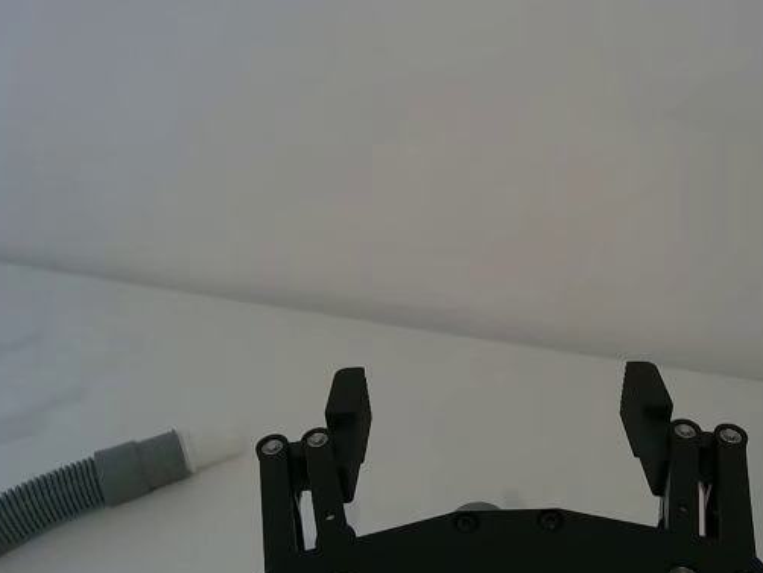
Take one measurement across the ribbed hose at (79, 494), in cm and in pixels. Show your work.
Physical span ≈ 2.4 cm
Endpoints: (67, 466), (87, 512)
Span in the image = √((87 - 67)² + (512 - 466)²) = 50 px
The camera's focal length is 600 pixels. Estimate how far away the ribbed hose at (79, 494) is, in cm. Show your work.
Depth = focal length × physical span / span in the image = 600 × 2.4 / 50 = 28.8 cm
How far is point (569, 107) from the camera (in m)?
0.38
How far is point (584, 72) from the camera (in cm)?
36.7
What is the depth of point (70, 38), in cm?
43.9
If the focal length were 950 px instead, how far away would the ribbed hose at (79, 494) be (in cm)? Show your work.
Depth = focal length × physical span / span in the image = 950 × 2.4 / 50 = 45.6 cm
